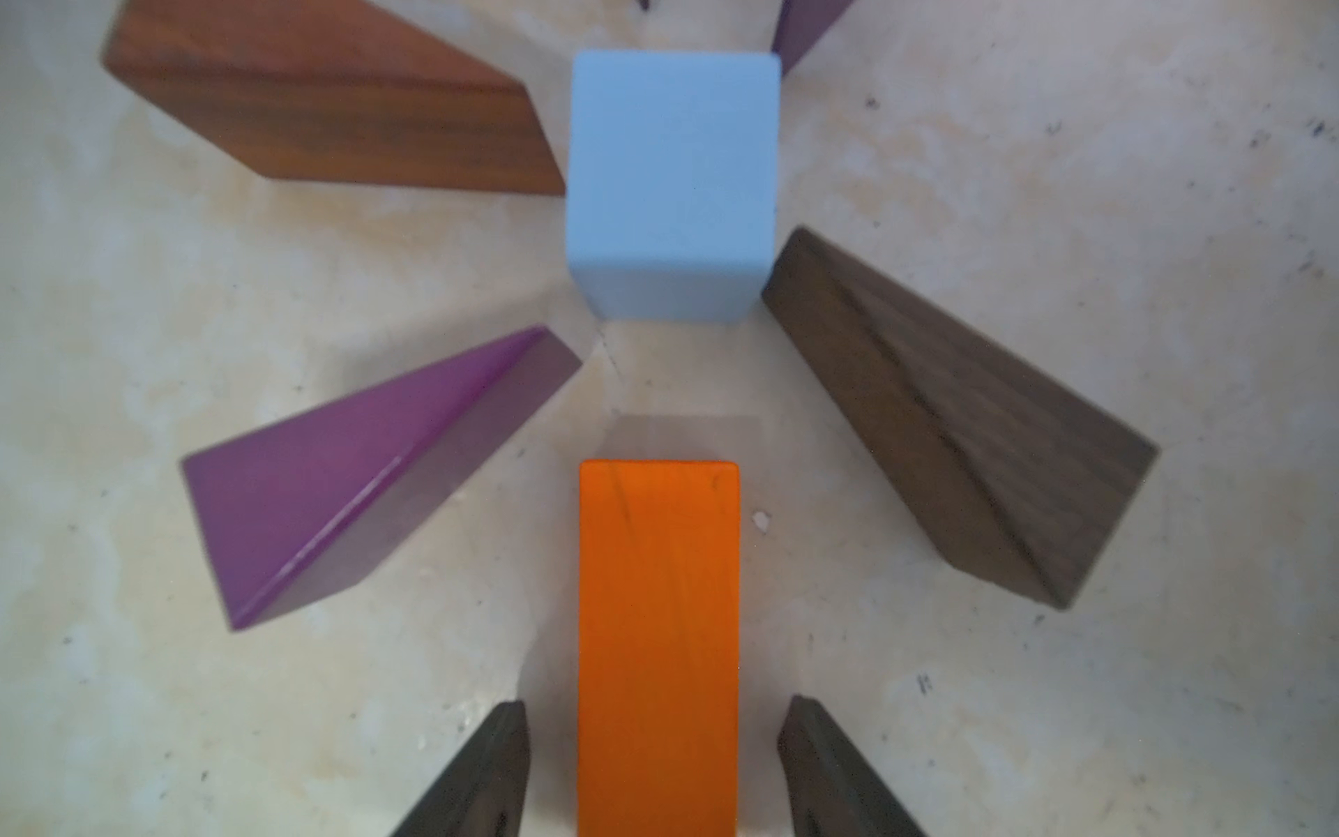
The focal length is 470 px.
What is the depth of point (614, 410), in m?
0.095
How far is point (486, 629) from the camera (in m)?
0.098
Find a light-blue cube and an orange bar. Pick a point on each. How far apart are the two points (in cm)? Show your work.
Light-blue cube: at (676, 117), depth ≈ 7.1 cm
Orange bar: at (657, 704), depth ≈ 7.7 cm
Difference in the image plane ≈ 8.6 cm
Depth difference = 7.7 - 7.1 = 0.6 cm
Total distance = sqrt(difference in the image plane^2 + depth difference^2) = sqrt(8.6^2 + 0.6^2) = 8.6 cm
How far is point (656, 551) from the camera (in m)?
0.077
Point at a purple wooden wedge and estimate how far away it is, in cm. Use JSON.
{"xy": [309, 495], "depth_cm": 7.2}
